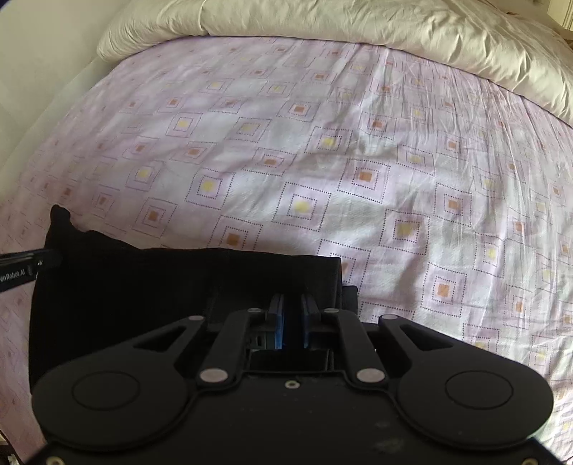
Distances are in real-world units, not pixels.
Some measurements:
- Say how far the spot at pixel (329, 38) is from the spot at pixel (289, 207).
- 31.2 centimeters
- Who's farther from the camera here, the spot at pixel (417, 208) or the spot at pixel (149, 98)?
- the spot at pixel (149, 98)
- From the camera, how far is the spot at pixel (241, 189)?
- 22.1 centimeters
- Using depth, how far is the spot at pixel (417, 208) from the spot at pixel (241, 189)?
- 14.8 centimeters
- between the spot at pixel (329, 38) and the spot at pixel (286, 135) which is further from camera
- the spot at pixel (329, 38)
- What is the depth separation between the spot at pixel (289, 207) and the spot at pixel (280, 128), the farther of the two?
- 3.8 centimeters
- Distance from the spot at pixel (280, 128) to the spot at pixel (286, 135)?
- 1.2 centimeters
